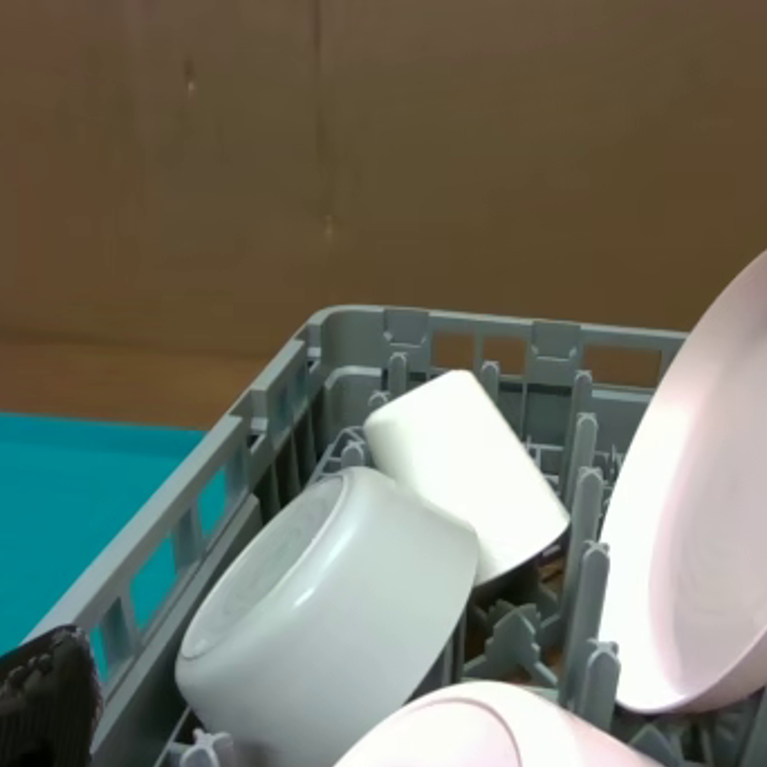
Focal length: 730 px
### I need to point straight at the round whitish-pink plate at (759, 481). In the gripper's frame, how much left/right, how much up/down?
right: 12.1 cm, then down: 7.3 cm

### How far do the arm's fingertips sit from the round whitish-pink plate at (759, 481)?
22.1 cm

